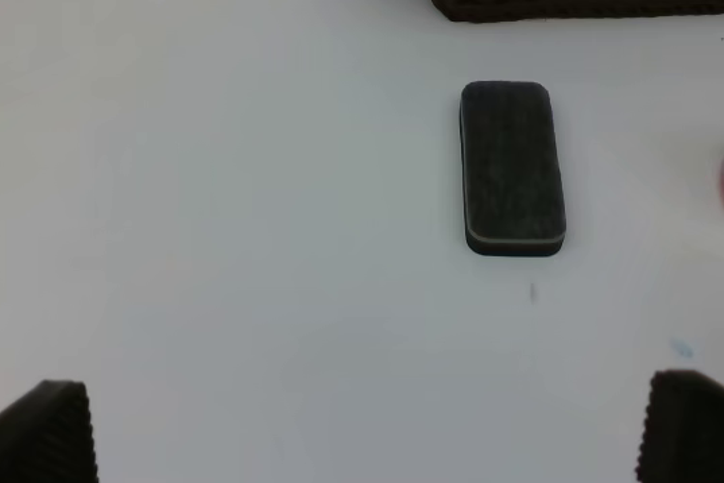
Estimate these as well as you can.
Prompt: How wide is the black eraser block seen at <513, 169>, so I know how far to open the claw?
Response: 2.0 inches or so.

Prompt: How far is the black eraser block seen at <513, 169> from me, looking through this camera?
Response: About 17.2 inches.

